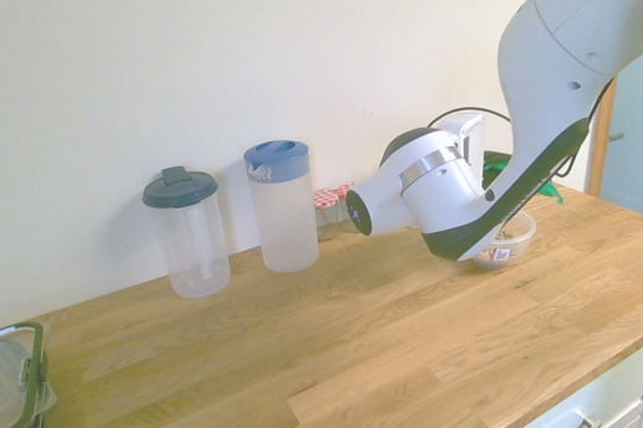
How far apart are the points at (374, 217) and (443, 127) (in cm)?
20.1
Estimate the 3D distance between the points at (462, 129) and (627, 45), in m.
0.33
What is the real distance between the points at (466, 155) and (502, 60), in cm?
30.3
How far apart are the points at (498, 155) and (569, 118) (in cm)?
37.7
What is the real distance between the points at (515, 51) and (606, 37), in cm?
8.0
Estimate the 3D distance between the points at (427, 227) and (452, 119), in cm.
22.2
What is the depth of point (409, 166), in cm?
62.1
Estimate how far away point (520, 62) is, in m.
0.46
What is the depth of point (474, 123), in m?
0.76
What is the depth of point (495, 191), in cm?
54.6
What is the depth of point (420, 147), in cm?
61.7
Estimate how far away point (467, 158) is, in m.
0.78
